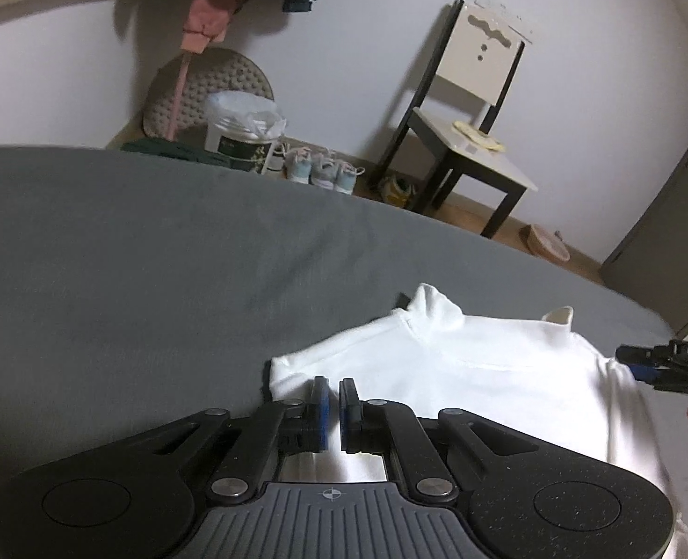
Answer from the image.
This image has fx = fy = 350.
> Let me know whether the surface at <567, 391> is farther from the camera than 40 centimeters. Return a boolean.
False
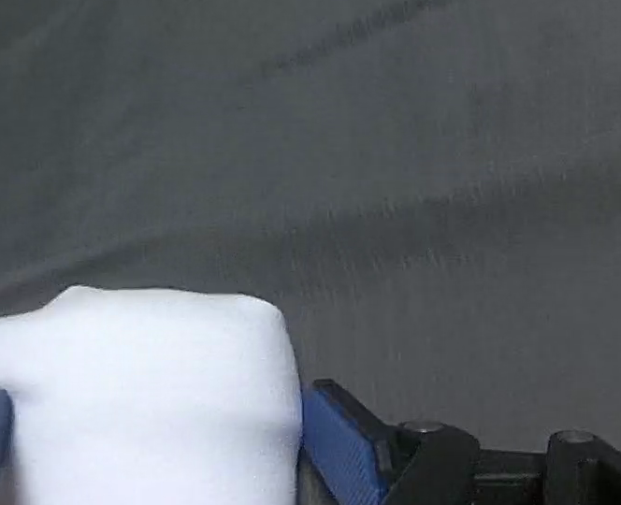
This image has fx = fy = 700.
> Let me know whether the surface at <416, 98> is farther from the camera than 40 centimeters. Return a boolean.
False
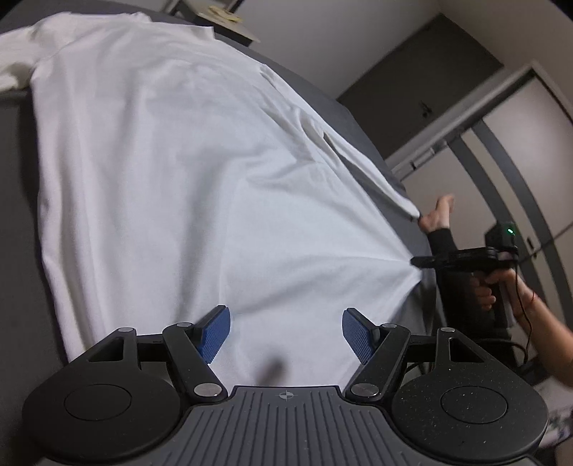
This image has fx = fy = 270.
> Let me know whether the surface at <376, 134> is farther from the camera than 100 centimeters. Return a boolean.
True
